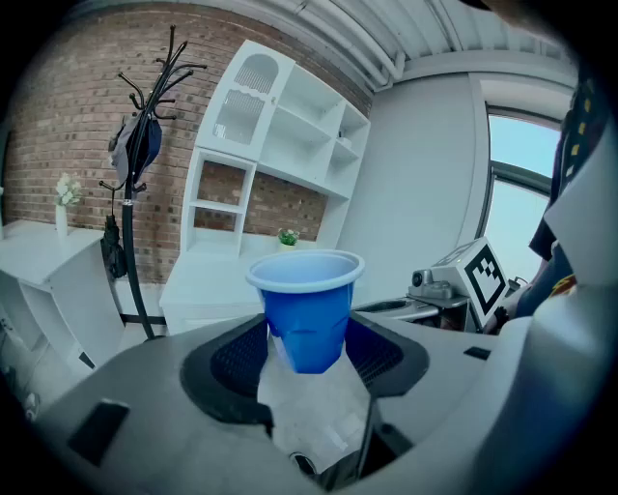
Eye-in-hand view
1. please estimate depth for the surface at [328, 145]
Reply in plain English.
83.0 centimeters from the camera.
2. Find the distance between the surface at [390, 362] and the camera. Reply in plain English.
Depth: 5.0 centimeters.
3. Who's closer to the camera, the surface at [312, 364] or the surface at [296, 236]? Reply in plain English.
The surface at [312, 364] is nearer.
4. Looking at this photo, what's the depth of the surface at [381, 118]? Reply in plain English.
Roughly 86.5 centimeters from the viewpoint.
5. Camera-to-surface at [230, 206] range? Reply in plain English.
72.3 centimeters from the camera.
